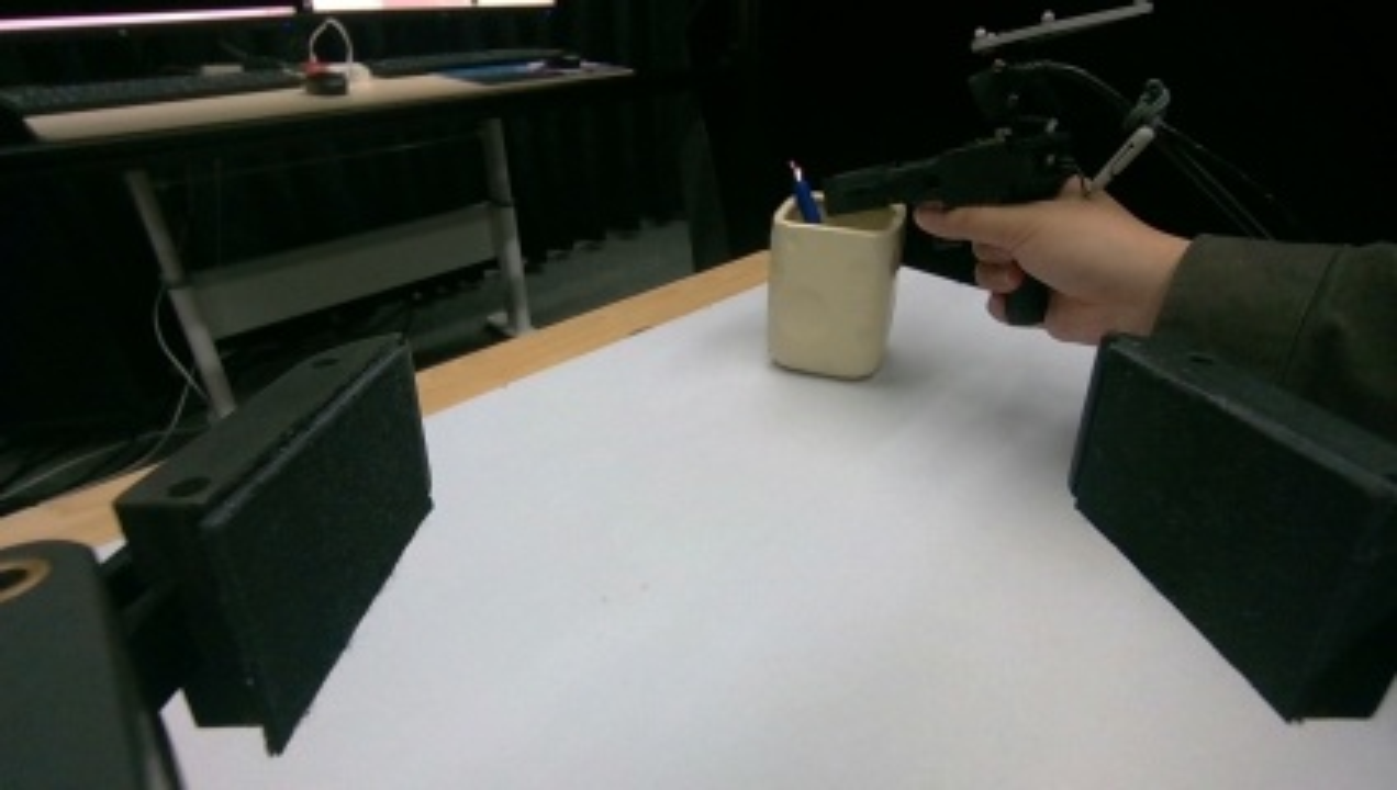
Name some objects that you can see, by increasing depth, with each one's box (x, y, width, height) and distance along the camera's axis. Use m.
desk: [165, 257, 1232, 533]; 0.348 m
beige pen cup: [768, 198, 138, 181]; 0.463 m
desk: [0, 66, 633, 349]; 0.863 m
black keyboard: [0, 69, 303, 49]; 1.284 m
black keyboard: [362, 46, 205, 33]; 1.501 m

